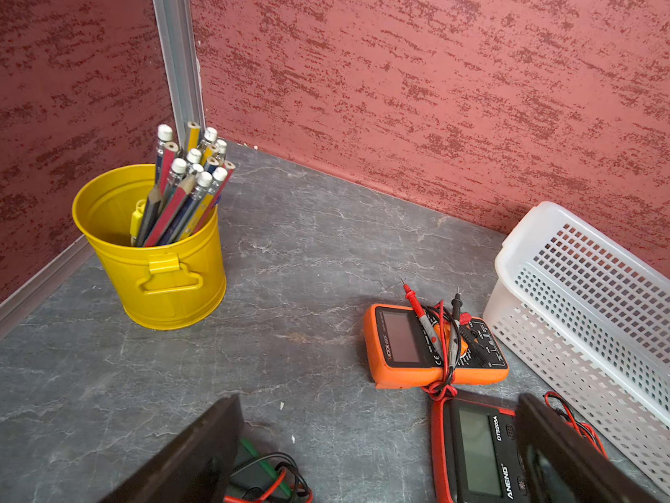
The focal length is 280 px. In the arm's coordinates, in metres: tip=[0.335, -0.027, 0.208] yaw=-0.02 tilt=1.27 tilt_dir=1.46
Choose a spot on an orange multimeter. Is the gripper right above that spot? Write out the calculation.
Orange multimeter: pixel (405, 359)
Where the gripper would land: (307, 487)
Offset right in the picture ≈ 0.077 m
Offset up in the picture ≈ 0.095 m
Picture right, in the arm's axes = (cos(yaw), sin(yaw)) = (cos(-0.02), sin(-0.02)) = (1.000, -0.020)
Picture up, in the arm's axes = (-sin(yaw), cos(yaw)) = (0.020, 1.000)
Move = offset right · picture right + offset up · picture up = 0.077 · (1.000, -0.020) + 0.095 · (0.020, 1.000) = (0.079, 0.093) m
Goal = tip + move = (0.335, -0.027) + (0.079, 0.093) = (0.414, 0.066) m
Distance to move = √(0.079² + 0.093²) = 0.122 m
Lined up (within 0.02 m)? 0.122 ≥ 0.02, so no
